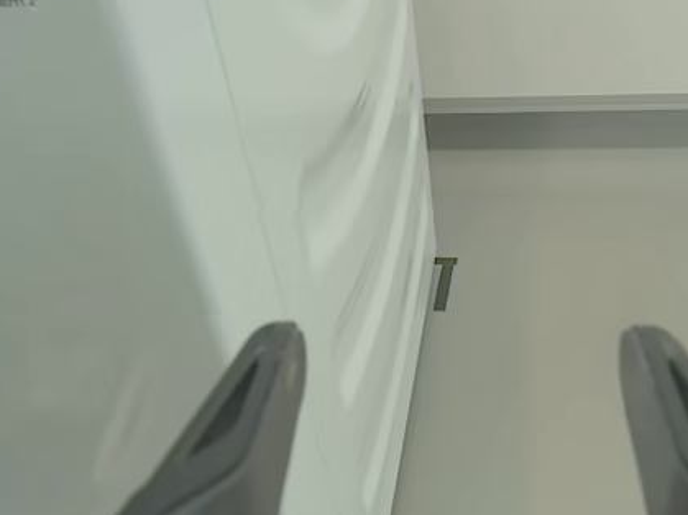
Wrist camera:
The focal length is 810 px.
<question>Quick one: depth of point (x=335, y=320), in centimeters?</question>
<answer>43.1 cm</answer>
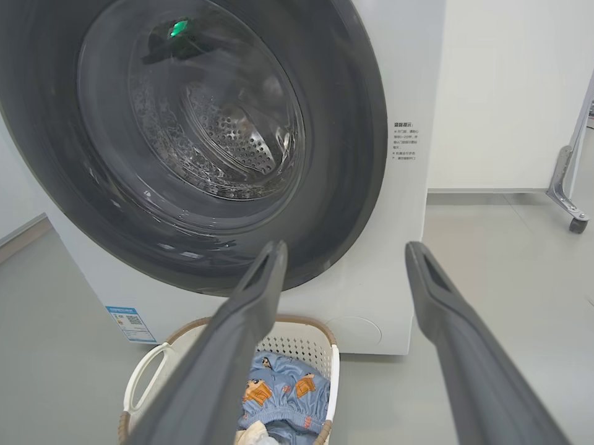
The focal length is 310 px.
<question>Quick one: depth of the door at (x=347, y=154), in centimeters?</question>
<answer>34.7 cm</answer>
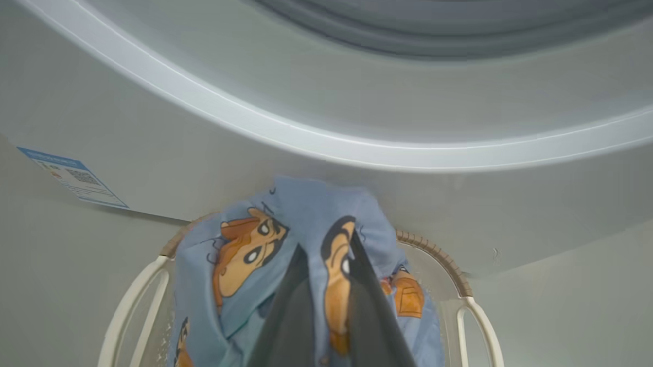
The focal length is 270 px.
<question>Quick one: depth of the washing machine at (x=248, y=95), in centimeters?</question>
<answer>18.5 cm</answer>
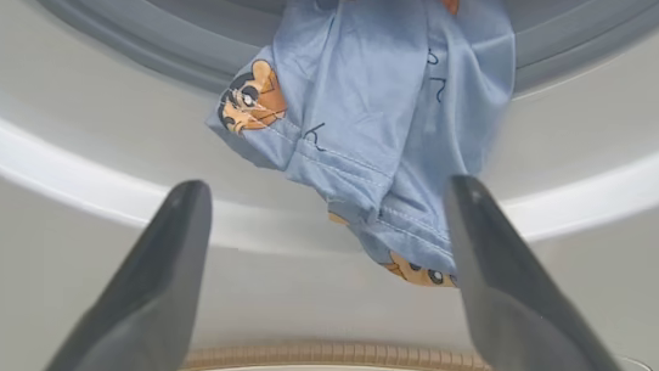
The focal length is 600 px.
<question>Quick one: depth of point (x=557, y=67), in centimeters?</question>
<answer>23.6 cm</answer>
